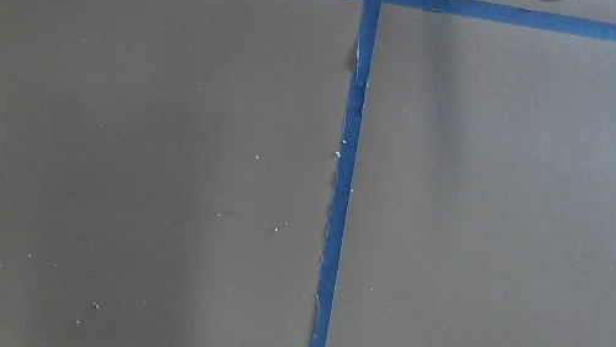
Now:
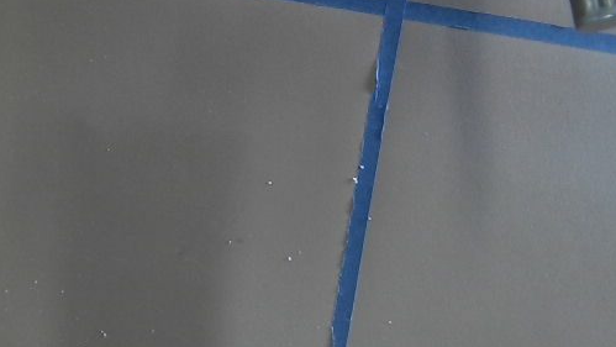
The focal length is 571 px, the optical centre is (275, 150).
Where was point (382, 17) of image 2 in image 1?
[361, 1]
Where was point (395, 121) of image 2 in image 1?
[375, 98]
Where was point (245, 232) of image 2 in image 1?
[233, 205]
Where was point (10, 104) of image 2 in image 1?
[5, 82]
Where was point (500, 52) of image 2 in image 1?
[472, 33]
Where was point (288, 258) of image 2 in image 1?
[275, 229]
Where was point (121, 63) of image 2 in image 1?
[113, 43]
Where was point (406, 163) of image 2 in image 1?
[386, 138]
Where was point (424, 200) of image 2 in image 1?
[402, 173]
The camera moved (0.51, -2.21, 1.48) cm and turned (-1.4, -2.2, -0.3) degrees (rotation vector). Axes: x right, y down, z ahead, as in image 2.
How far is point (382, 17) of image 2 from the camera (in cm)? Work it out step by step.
In image 1: (361, 1)
Lens distortion: small
With the camera's turn undone = (361, 1) rotated by (1.4, 2.2, 0.3) degrees = (385, -15)
Disparity in y = -15 − 17 = -32 px
Pixels from centre = -15 − 150 = -165 px
Depth = (focal length × move down − pixels from centre × move ahead) ÷ disparity = (571 × (-2.21) − (-165) × 1.48) ÷ (-32) = (-1261.91 − (-244.2)) ÷ (-32) = -1017.71 ÷ (-32) = 31.8 cm
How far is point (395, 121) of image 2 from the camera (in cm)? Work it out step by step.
In image 1: (375, 98)
Lens distortion: small
With the camera's turn undone = (375, 98) rotated by (1.4, 2.2, 0.3) degrees = (398, 84)
Disparity in y = 84 − 121 = -37 px
Pixels from centre = 84 − 150 = -66 px
Depth = (focal length × move down − pixels from centre × move ahead) ÷ disparity = (571 × (-2.21) − (-66) × 1.48) ÷ (-37) = (-1261.91 − (-97.68)) ÷ (-37) = -1164.23 ÷ (-37) = 31.5 cm
